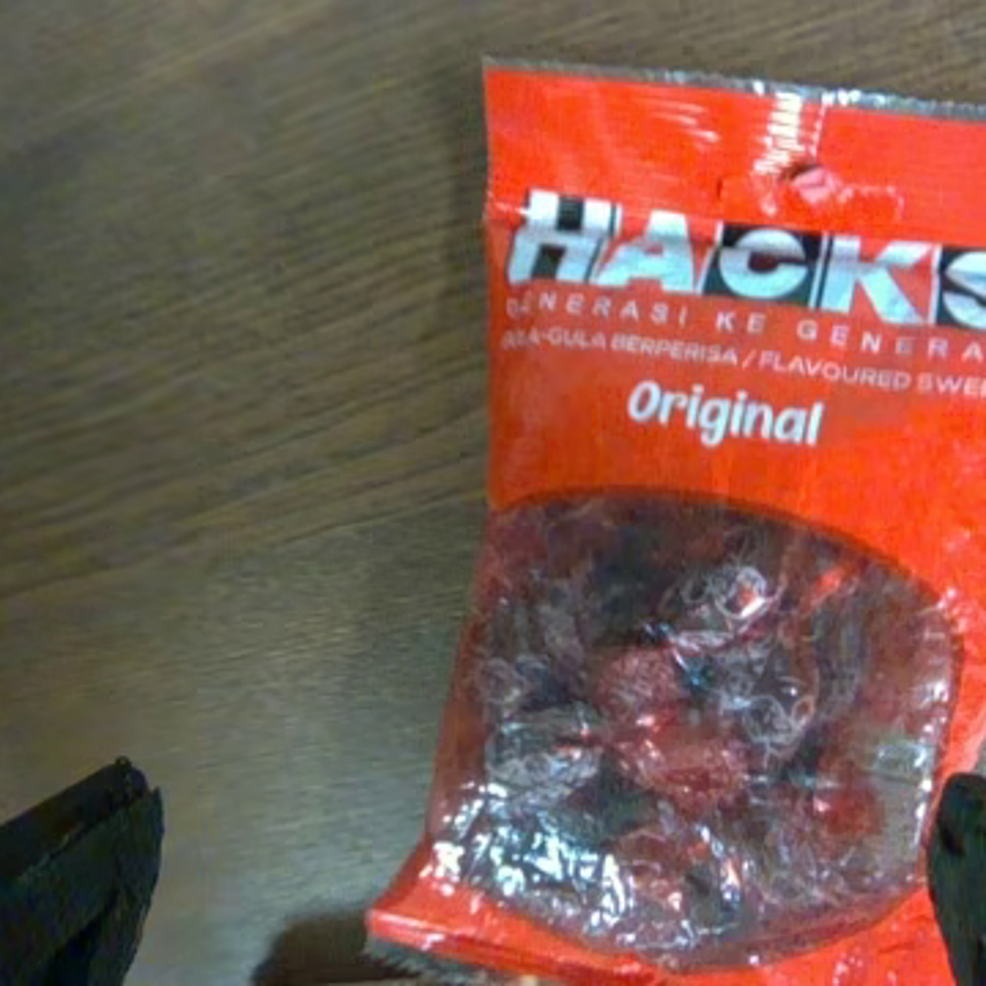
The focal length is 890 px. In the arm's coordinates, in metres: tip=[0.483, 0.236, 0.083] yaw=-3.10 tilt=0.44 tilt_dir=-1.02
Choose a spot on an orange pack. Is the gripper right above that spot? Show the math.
Orange pack: pixel (825, 283)
Going straight down, the gripper lands at: (614, 689)
Error right in the image ~ 0.034 m
Error up in the image ~ 0.067 m
Image right, in the arm's axes = (cos(yaw), sin(yaw)) = (cos(-3.10), sin(-3.10)) = (-0.999, -0.042)
Image up, in the arm's axes = (-sin(yaw), cos(yaw)) = (0.042, -0.999)
Move = error right * image right + error up * image up = 0.034 * (-0.999, -0.042) + 0.067 * (0.042, -0.999) = (-0.031, -0.068) m
Goal = tip + move = (0.483, 0.236) + (-0.031, -0.068) = (0.452, 0.168) m
Length of the move = sqrt((-0.031)**2 + (-0.068)**2) = 0.075 m
Lined up (within 0.02 m)? 0.075 >= 0.02, so no
